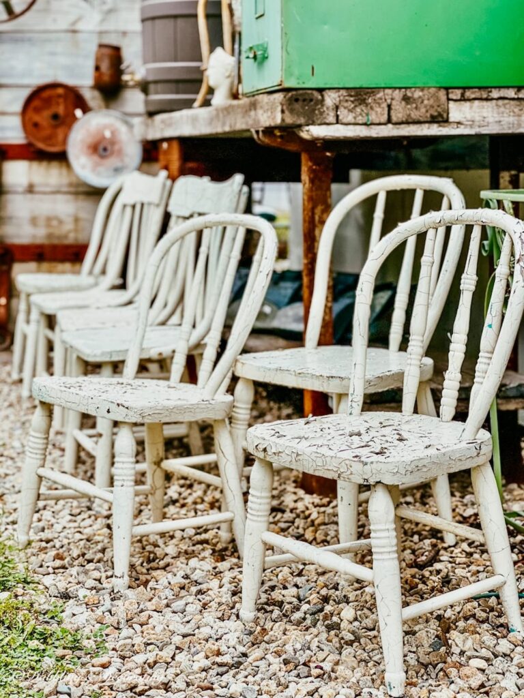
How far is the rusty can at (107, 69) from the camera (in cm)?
592.6
